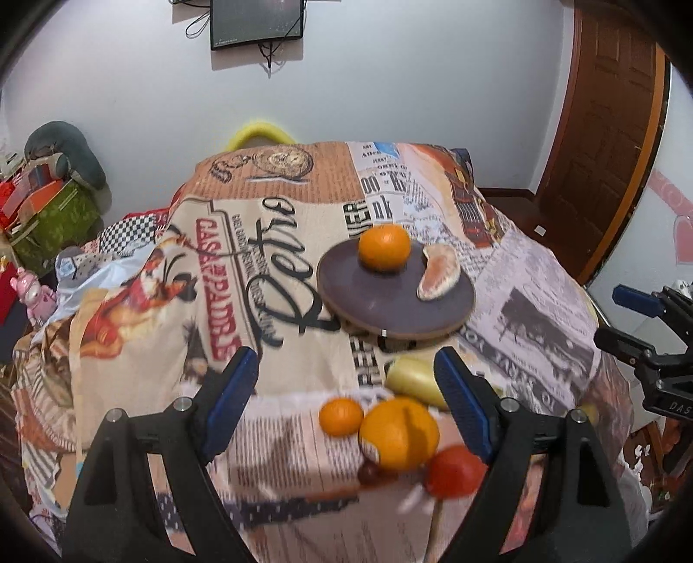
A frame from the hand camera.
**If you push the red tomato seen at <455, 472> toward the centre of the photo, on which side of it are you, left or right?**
right

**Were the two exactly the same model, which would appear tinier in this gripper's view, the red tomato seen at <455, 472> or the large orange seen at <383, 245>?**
the large orange

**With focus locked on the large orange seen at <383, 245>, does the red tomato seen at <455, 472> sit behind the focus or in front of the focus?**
in front of the focus

